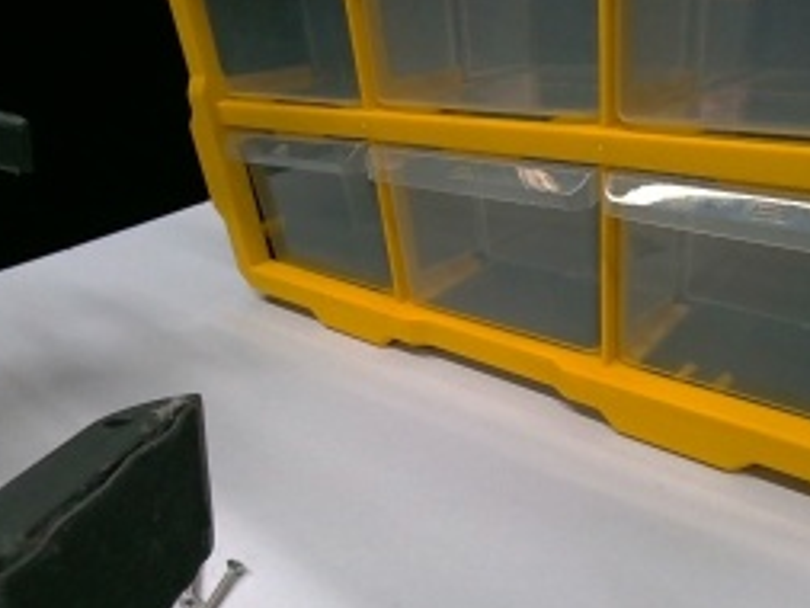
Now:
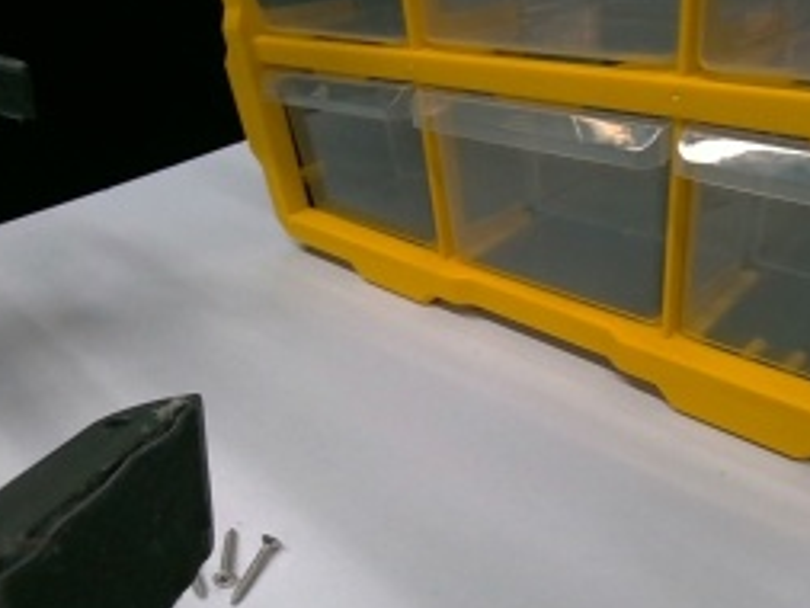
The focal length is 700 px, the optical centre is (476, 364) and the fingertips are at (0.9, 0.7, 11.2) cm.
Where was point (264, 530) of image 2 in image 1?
[229, 556]
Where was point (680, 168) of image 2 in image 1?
[608, 208]
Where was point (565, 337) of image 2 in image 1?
[513, 370]
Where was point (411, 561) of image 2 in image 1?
[372, 579]
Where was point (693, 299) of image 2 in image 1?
[628, 329]
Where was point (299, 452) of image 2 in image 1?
[264, 484]
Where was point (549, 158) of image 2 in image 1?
[492, 204]
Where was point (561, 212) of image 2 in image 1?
[509, 258]
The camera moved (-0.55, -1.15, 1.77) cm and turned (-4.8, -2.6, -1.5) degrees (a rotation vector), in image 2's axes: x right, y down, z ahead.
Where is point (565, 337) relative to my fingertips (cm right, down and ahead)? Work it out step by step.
In image 1: (513, 370)
Lens distortion: small
With the camera's turn undone = (513, 370) rotated by (4.8, 2.6, 1.5) degrees = (546, 313)
Disparity in y = 313 − 337 = -24 px
Pixels from centre = 313 − 364 = -51 px
Depth = (focal length × move down − pixels from centre × move ahead) ÷ disparity = (700 × (-1.15) − (-51) × 1.77) ÷ (-24) = (-805 − (-90.27)) ÷ (-24) = -714.73 ÷ (-24) = 29.8 cm
Right of the camera = (x − centre x) × depth ÷ focal length = (565 − 476) × 29.8 ÷ 700 = 3.8 cm
Down from the camera = (y − centre y) × depth ÷ focal length = (337 − 364) × 29.8 ÷ 700 = -1.1 cm
From the fingertips = (right, down, depth) − fingertips = (3.8, -1.1, 29.8) − (0.9, 0.7, 11.2) = (2.9, -1.8, 18.6) cm
Between the fingers? no
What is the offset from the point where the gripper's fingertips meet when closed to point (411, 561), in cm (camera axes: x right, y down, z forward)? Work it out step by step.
In image 1: (372, 579)
Lens distortion: small
With the camera's turn undone = (372, 579) rotated by (4.8, 2.6, 1.5) degrees = (401, 513)
Disparity in y = 513 − 561 = -48 px
Pixels from centre = 513 − 364 = 149 px
Depth = (focal length × move down − pixels from centre × move ahead) ÷ disparity = (700 × (-1.15) − 149 × 1.77) ÷ (-48) = (-805 − 263.73) ÷ (-48) = -1068.73 ÷ (-48) = 22.3 cm
Right of the camera = (x − centre x) × depth ÷ focal length = (411 − 476) × 22.3 ÷ 700 = -2.1 cm
Down from the camera = (y − centre y) × depth ÷ focal length = (561 − 364) × 22.3 ÷ 700 = 6.3 cm
From the fingertips = (right, down, depth) − fingertips = (-2.1, 6.3, 22.3) − (0.9, 0.7, 11.2) = (-3.0, 5.6, 11.1) cm
Between the fingers? no
